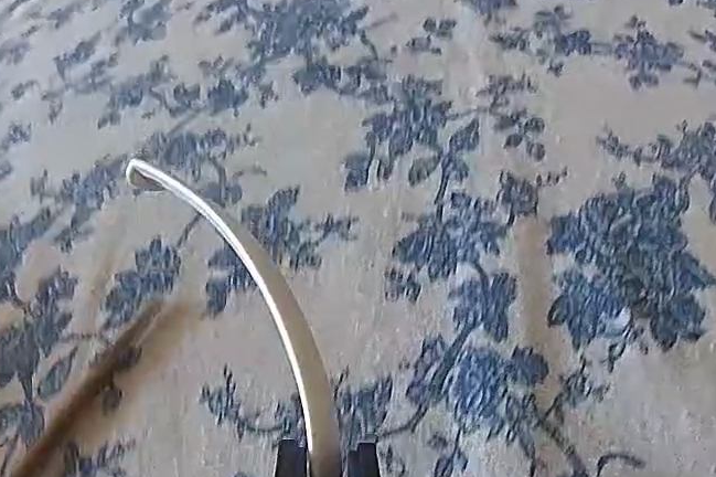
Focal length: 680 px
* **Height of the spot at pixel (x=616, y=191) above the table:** 0 centimeters
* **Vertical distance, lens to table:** 15 centimeters
